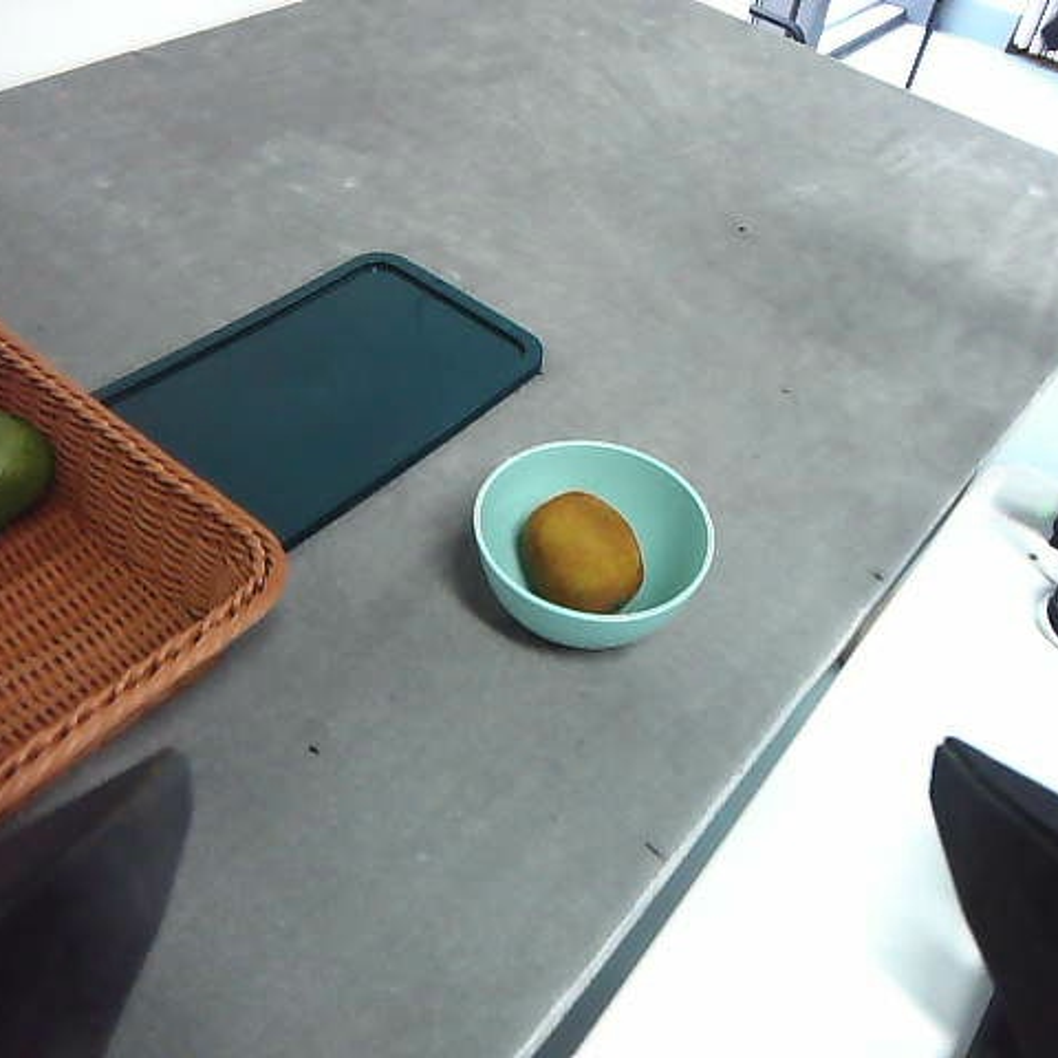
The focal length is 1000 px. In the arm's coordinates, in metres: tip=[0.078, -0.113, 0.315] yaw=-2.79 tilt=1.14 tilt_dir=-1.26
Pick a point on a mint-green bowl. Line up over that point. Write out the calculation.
Mint-green bowl: pixel (668, 519)
Where the gripper would land: below the picture
Offset right in the picture: about 0.077 m
Offset up in the picture: about 0.311 m
Picture right, in the arm's axes = (cos(yaw), sin(yaw)) = (cos(-2.79), sin(-2.79)) = (-0.939, -0.344)
Picture up, in the arm's axes = (-sin(yaw), cos(yaw)) = (0.344, -0.939)
Move = offset right * picture right + offset up * picture up = 0.077 * (-0.939, -0.344) + 0.311 * (0.344, -0.939) = (0.035, -0.319) m
Goal = tip + move = (0.078, -0.113) + (0.035, -0.319) = (0.113, -0.432) m
Length of the move = sqrt(0.035^2 + (-0.319)^2) = 0.321 m
Lined up to begin with (within 0.02 m)? 0.321 >= 0.02, so no
